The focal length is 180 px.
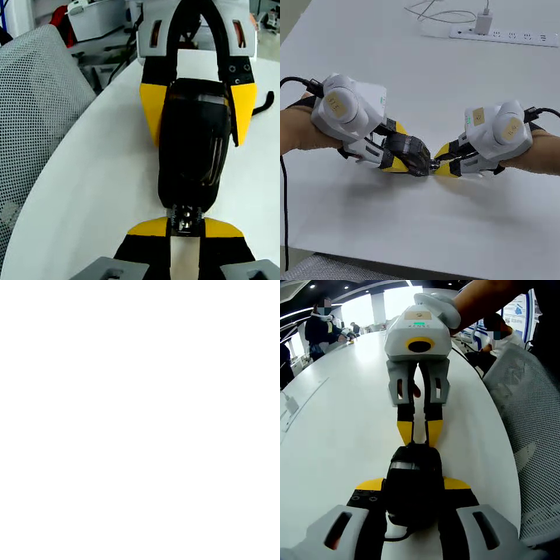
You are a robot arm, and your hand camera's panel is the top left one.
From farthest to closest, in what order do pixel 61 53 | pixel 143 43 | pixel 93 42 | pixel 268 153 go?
pixel 93 42, pixel 61 53, pixel 268 153, pixel 143 43

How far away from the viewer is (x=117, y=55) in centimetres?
133.1

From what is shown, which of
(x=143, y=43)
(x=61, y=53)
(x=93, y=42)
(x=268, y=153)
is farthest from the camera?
(x=93, y=42)

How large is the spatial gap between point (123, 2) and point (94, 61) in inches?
22.15

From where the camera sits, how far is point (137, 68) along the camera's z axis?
0.354 m

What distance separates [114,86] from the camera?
11.96 inches

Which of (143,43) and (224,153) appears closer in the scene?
(224,153)

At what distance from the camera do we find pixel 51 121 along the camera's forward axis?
236 mm

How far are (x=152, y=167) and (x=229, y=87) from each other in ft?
0.338

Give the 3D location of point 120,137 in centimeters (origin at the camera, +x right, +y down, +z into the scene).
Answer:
(-2.3, -0.3, 20.8)

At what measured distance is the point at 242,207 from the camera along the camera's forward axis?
12.3 cm

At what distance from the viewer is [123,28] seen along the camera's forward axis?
1044mm

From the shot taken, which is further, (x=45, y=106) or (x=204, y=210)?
(x=45, y=106)

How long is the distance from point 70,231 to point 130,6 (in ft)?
4.127

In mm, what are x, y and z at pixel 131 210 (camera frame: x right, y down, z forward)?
(-10, 59, 143)

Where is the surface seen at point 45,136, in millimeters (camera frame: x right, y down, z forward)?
(-137, -3, 227)

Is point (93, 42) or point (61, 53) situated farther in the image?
point (93, 42)

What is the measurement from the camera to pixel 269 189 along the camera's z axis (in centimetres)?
12.6

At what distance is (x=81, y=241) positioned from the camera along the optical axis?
0.419ft

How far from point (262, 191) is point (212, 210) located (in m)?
0.053

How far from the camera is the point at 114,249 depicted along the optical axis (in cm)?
12.0

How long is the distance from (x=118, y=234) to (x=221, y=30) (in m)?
0.182
